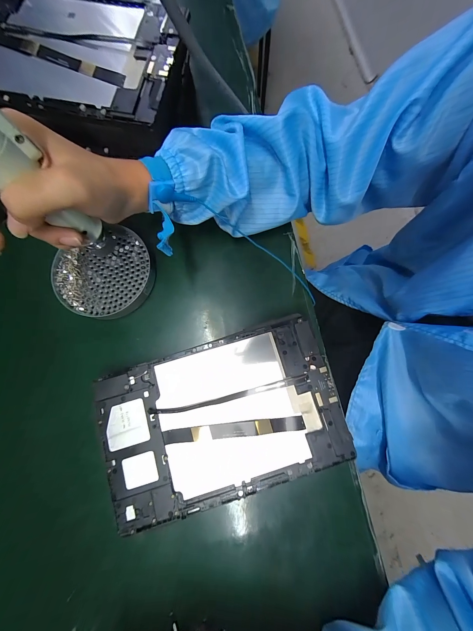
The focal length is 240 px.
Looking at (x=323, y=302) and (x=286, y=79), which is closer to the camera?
(x=323, y=302)

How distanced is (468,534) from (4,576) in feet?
4.314

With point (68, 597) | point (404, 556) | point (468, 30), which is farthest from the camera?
point (404, 556)

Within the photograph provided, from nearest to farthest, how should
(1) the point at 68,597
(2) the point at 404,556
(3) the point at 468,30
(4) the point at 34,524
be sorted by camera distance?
(3) the point at 468,30, (1) the point at 68,597, (4) the point at 34,524, (2) the point at 404,556

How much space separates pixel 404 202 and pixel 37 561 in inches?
21.96

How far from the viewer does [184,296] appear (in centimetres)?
30.3

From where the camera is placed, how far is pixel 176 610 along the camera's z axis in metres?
0.233

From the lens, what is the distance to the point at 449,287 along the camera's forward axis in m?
0.217

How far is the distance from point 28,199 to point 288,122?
216 millimetres

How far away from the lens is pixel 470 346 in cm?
20.2

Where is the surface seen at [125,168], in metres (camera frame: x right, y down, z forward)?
(-0.093, -0.123, 0.198)

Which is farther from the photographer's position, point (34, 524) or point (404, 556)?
point (404, 556)

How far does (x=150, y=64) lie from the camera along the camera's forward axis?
0.228 m

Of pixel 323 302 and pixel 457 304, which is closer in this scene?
pixel 457 304

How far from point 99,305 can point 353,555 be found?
1.262 ft

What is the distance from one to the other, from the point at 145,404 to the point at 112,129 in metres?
0.271

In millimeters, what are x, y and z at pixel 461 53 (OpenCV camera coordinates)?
(161, -188, 169)

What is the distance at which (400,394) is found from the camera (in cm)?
34.0

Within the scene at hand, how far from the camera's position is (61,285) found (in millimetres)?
280

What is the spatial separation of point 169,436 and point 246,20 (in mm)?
1189

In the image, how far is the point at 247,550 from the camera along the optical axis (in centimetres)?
25.2

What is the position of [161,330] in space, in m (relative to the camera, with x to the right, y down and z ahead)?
(-0.093, 0.019, 0.290)

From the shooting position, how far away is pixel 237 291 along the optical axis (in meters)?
0.310
